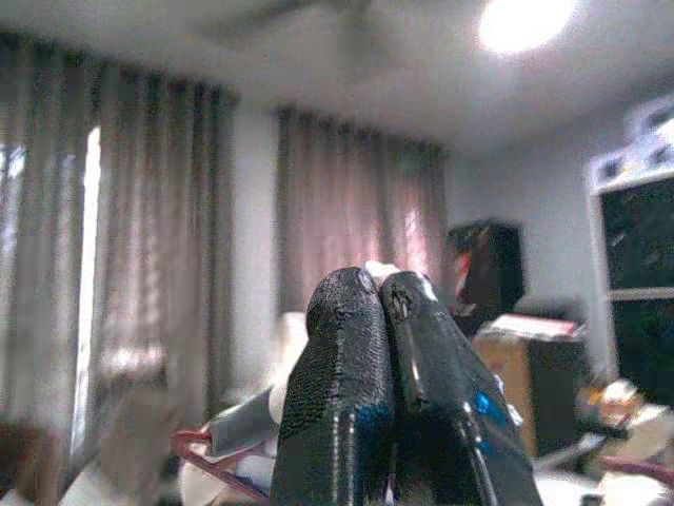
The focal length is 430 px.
- camera depth of point x=331, y=307: 7.5 cm
- closest between point x=289, y=441 and point x=369, y=273: point x=289, y=441
- closer to camera (point x=301, y=389 vs point x=408, y=285): point x=301, y=389
- point x=353, y=348 or point x=404, y=274 in front: point x=353, y=348
- point-to-point distance point x=404, y=274–point x=331, y=307: 1.9 cm
